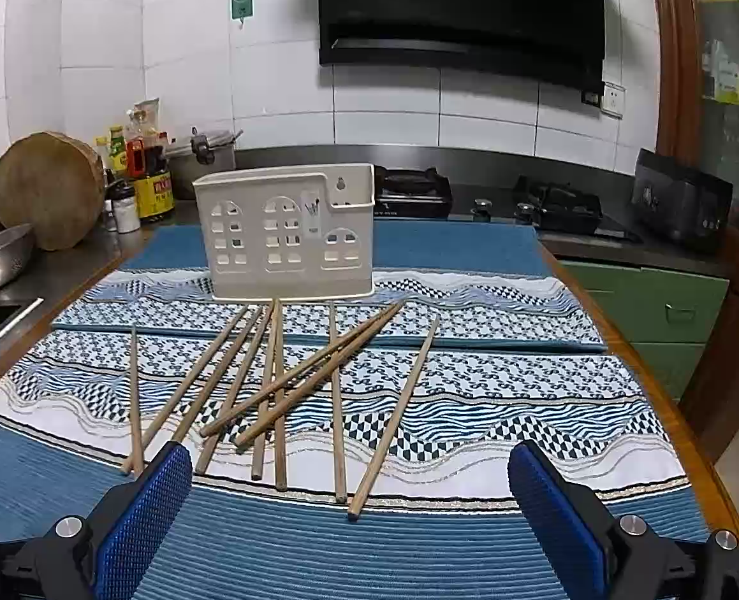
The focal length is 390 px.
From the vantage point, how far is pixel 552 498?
0.075m

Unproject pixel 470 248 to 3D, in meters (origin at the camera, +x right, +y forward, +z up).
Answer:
(0.152, 0.575, 0.078)

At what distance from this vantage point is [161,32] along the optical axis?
970 millimetres

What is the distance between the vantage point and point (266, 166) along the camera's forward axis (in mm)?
1196

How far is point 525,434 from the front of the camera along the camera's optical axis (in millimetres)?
262

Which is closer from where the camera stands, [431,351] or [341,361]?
[341,361]

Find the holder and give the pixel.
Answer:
(284, 233)

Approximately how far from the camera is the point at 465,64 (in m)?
1.001

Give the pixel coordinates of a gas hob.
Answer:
[558, 200]

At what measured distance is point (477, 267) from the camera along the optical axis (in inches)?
20.92

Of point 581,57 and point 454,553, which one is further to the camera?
point 581,57

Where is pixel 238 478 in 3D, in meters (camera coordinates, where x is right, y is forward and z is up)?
(-0.086, 0.231, -0.117)

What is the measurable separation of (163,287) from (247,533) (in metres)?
0.377

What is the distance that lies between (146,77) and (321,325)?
1.262 metres

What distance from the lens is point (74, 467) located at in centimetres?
21.8

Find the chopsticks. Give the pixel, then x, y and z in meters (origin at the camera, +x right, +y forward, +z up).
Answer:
(278, 385), at (-0.072, 0.300, -0.067)

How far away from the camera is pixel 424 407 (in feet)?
0.970

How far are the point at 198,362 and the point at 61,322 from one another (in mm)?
253

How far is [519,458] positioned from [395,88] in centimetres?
122.6
